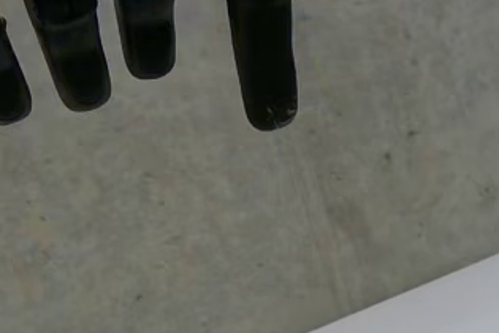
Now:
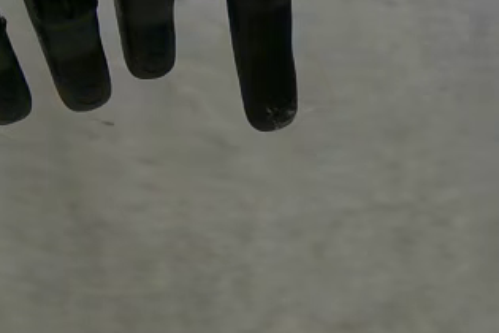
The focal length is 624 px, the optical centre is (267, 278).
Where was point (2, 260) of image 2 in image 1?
[222, 65]
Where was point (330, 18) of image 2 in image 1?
out of view
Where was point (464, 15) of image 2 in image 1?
out of view
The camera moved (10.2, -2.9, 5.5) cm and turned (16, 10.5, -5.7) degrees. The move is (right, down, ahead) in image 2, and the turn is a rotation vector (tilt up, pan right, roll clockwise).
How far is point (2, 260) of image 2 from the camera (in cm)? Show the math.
In image 1: (222, 65)
Lens distortion: small
Corrected for the turn = (222, 65) rotated by (-16, -10.5, 5.7) degrees = (122, 235)
Disparity in x = 122 - 2 = 120 px
Pixels from centre = 122 - 267 = -145 px
Depth = (focal length * move right - pixels from centre * move ahead) / disparity = (624 * 10.2 - (-145) * 5.5) / 120 = (6364.8 - (-797.5)) / 120 = 7162.3 / 120 = 59.7 cm
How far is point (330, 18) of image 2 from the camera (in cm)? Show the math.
In image 1: out of view, so can't triangulate
Depth ≈ 81.9 cm
